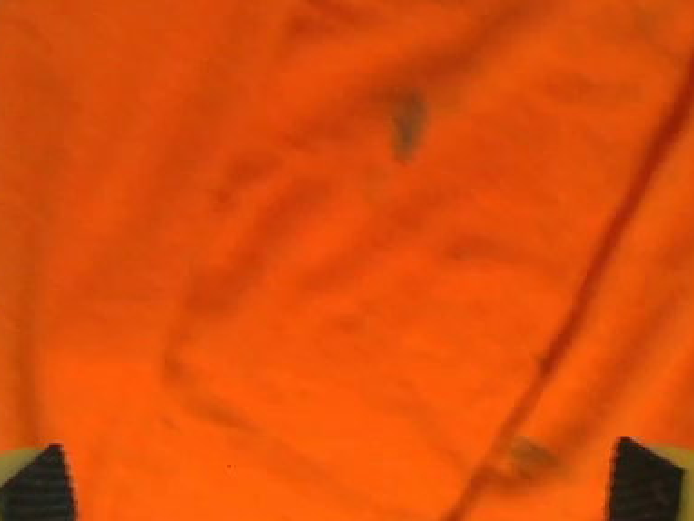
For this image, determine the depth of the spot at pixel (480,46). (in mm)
The depth is 193 mm.
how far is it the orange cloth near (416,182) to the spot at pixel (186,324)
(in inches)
Looks like 3.1 in.
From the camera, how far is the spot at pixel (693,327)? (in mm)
That's 241 mm.
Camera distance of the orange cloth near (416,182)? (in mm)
Looks like 203 mm.
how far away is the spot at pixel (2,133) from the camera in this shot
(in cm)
Depth: 17.8 cm.
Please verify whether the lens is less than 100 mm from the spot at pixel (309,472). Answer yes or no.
no
